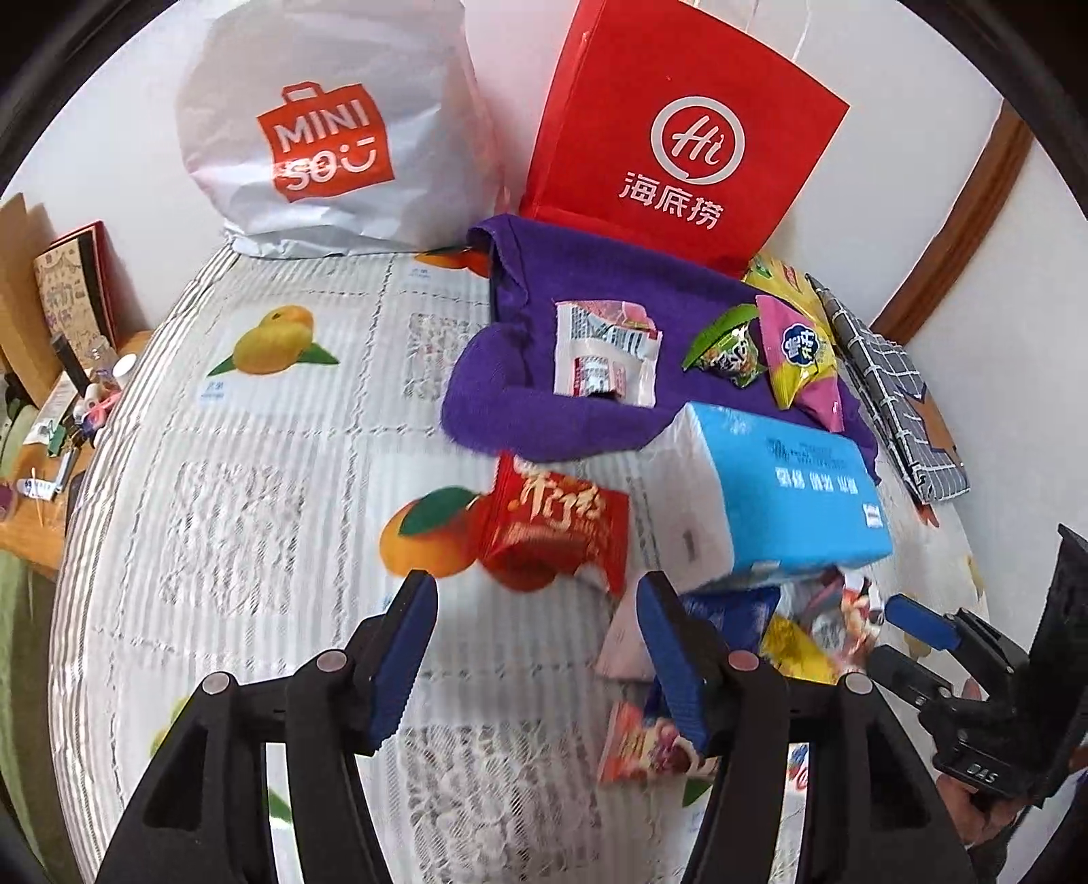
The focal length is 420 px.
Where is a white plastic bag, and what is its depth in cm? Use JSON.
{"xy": [334, 148], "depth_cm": 19.5}
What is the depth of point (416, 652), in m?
0.10
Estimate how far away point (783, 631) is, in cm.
16.3
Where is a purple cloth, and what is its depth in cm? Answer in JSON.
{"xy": [500, 403], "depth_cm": 19.6}
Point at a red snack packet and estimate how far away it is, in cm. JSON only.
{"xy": [564, 523], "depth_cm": 18.4}
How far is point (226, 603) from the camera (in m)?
0.14
